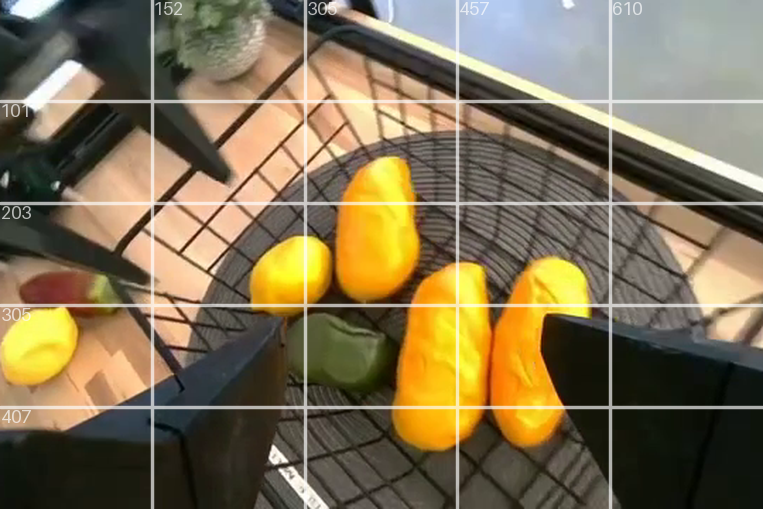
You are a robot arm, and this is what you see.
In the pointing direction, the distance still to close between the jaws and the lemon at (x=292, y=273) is 0.211 meters.
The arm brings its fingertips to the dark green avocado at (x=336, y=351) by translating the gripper 0.034 meters left, 0.106 meters down and 0.160 meters forward.
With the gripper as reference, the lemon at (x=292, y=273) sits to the left.
